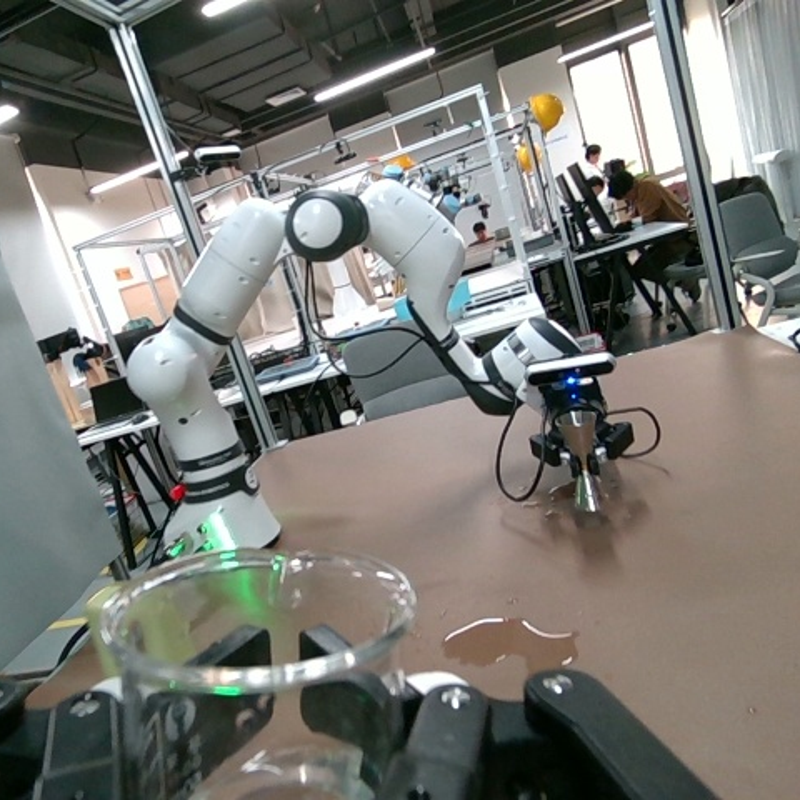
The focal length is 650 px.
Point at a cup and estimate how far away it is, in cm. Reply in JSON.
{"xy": [264, 682], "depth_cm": 10.3}
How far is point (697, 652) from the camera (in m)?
0.567
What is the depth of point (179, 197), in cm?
166.5
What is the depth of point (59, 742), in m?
0.101
